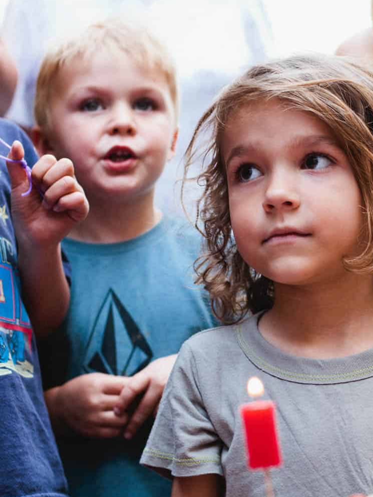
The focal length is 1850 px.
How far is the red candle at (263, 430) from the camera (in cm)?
109.9
